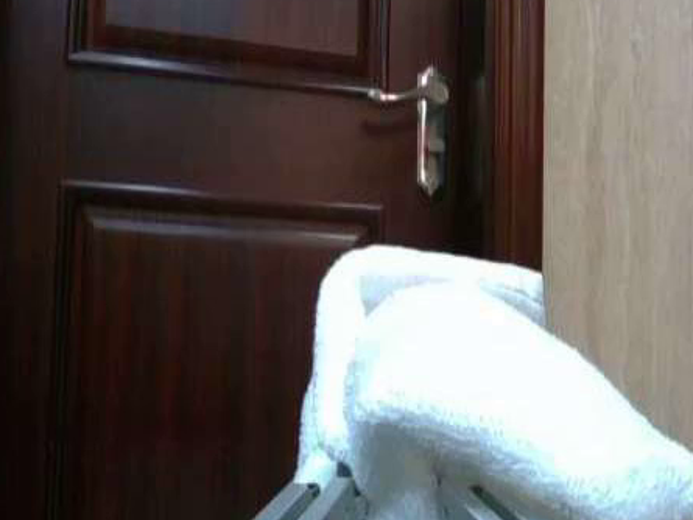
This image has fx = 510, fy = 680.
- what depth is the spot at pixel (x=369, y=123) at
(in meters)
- Depth: 0.77 meters.
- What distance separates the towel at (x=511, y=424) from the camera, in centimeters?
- 16 centimeters, roughly.
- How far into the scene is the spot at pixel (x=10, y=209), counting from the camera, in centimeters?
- I'd say 69 centimeters.
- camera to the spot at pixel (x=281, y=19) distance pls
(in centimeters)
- Roughly 77 centimeters.
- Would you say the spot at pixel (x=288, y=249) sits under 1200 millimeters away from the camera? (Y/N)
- Y
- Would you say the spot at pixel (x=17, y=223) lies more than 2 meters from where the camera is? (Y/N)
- N
